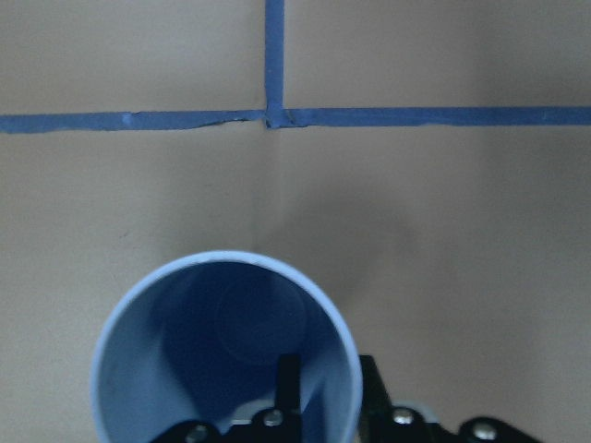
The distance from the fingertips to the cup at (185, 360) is 6 cm.
